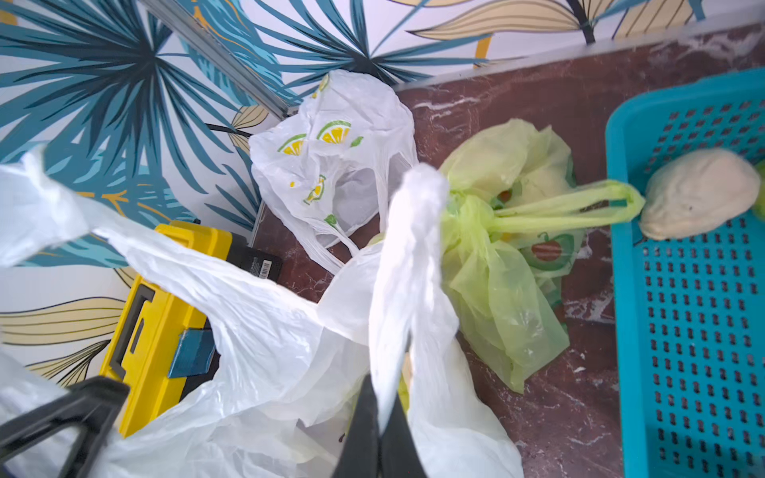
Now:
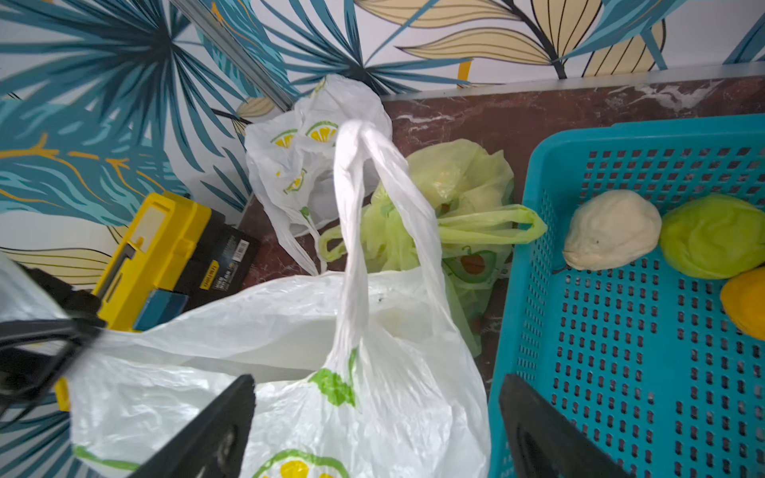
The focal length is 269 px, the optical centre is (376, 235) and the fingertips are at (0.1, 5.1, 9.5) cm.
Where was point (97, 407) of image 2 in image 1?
out of view
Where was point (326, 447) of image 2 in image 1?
out of view
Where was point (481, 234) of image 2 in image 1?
[569, 218]
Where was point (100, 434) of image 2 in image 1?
out of view
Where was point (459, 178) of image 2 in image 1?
[525, 161]
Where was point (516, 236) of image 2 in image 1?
[614, 215]
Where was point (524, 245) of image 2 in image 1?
[623, 224]
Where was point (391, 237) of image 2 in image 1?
[471, 235]
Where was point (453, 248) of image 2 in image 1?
[526, 237]
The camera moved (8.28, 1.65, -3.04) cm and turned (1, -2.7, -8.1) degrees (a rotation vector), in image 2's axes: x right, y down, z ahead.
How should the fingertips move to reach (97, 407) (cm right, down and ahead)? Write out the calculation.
Match in image 1: out of view, so can't triangulate
Depth by eye ≈ 17.4 cm
Right of the camera ≈ -18.1 cm
Down from the camera ≈ 10.4 cm
Offset = (right, down, depth) − fingertips = (-18.1, 10.4, 17.4) − (0.1, 5.1, 9.5) = (-18.2, 5.3, 7.9) cm
Would the fingertips close on that exact spot? no
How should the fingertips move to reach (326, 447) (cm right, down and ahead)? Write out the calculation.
Match in image 1: out of view, so can't triangulate
Depth by eye ≈ 14.7 cm
Right of the camera ≈ -2.7 cm
Down from the camera ≈ 10.9 cm
Offset = (right, down, depth) − fingertips = (-2.7, 10.9, 14.7) − (0.1, 5.1, 9.5) = (-2.8, 5.8, 5.2) cm
Would the fingertips close on that exact spot? no
